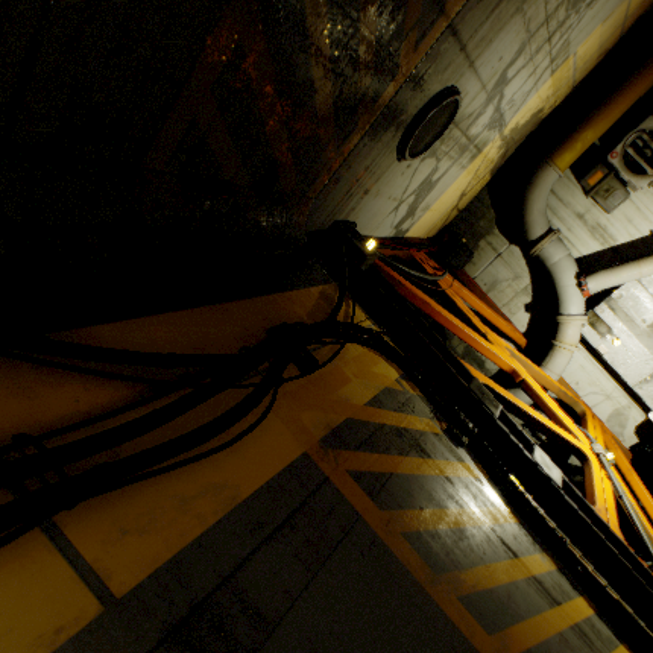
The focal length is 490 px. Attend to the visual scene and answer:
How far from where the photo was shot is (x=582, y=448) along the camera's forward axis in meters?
6.80

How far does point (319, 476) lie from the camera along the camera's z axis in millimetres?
2648

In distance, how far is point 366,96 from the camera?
4.02 metres

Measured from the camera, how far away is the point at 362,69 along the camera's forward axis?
3.69 meters

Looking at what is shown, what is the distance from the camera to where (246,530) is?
2.08 m

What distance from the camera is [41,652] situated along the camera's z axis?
1.35m

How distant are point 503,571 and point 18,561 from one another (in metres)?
2.91

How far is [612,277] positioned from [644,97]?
298 cm

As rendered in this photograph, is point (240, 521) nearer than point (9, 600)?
No

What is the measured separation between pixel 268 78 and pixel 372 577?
288 centimetres

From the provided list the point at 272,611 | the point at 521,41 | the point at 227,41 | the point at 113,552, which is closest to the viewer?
the point at 113,552

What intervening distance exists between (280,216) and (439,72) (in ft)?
6.29

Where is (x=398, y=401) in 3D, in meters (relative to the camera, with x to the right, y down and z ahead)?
(0.60, 0.64, 3.92)

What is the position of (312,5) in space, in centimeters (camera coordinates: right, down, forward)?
(-6, -171, 289)

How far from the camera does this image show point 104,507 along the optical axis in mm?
1777

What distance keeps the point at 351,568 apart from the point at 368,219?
4779 millimetres

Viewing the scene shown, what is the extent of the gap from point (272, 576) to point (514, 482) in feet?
9.26

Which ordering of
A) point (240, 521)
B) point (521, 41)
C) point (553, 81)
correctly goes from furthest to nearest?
point (553, 81), point (521, 41), point (240, 521)

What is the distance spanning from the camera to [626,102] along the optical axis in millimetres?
7984

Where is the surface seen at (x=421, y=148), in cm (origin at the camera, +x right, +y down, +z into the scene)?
(105, -189, 551)

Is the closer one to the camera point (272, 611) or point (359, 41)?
point (272, 611)

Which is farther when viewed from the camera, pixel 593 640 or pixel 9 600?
pixel 593 640

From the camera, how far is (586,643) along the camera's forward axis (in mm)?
3173
